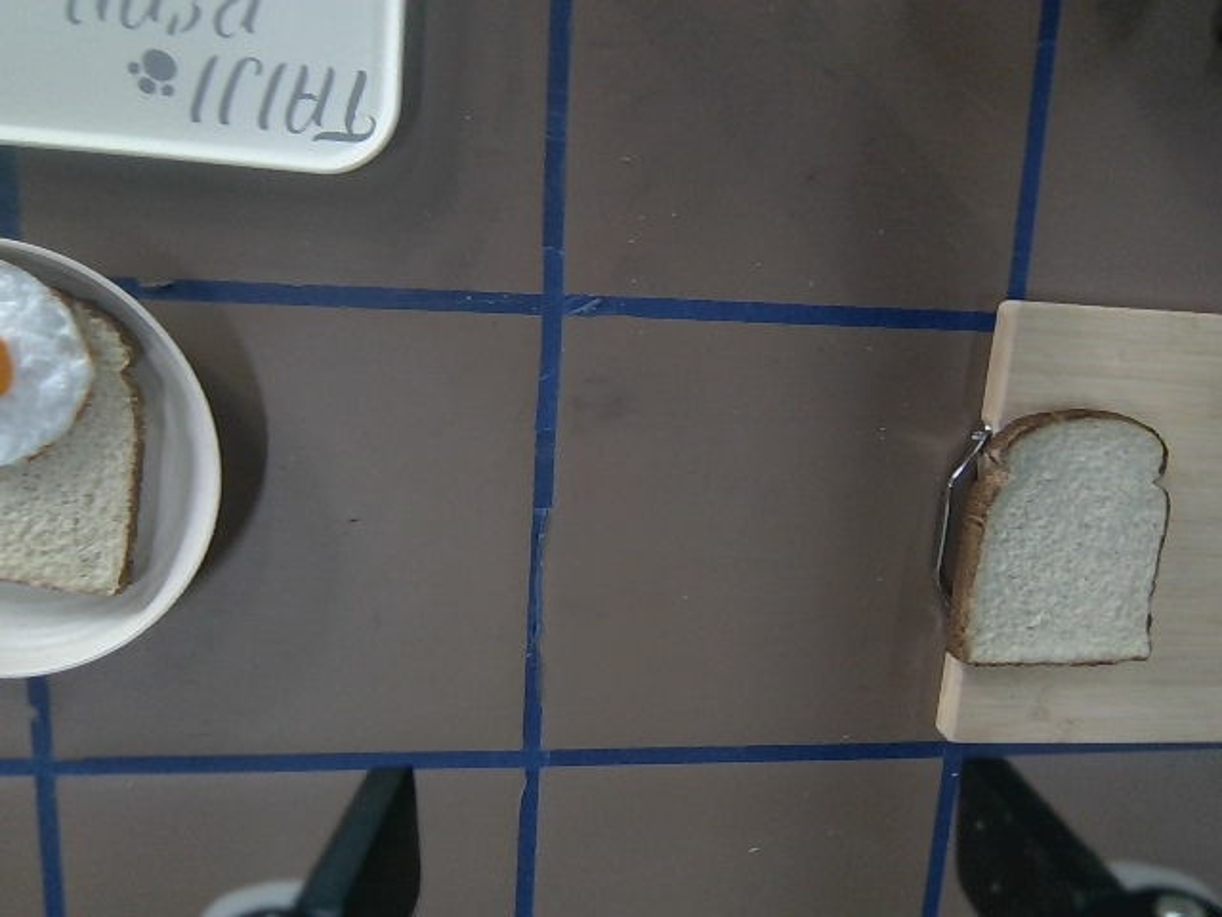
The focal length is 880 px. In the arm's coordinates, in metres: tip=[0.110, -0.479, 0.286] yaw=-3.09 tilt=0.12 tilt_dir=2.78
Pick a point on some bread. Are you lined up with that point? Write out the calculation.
Bread: at (1066, 511)
Where the gripper would land: (577, 493)
Gap right in the image ~ 0.248 m
Gap up in the image ~ -0.012 m
Image right, in the arm's axes = (cos(yaw), sin(yaw)) = (cos(-3.09), sin(-3.09)) = (-0.999, -0.052)
Image up, in the arm's axes = (-sin(yaw), cos(yaw)) = (0.052, -0.999)
Move = gap right * image right + gap up * image up = 0.248 * (-0.999, -0.052) + (-0.012) * (0.052, -0.999) = (-0.248, -0.001) m
New position = tip + move = (0.110, -0.479) + (-0.248, -0.001) = (-0.138, -0.480) m
Length of the move = sqrt((-0.248)**2 + (-0.001)**2) = 0.248 m
Lined up (within 0.02 m)? 0.248 >= 0.02, so no
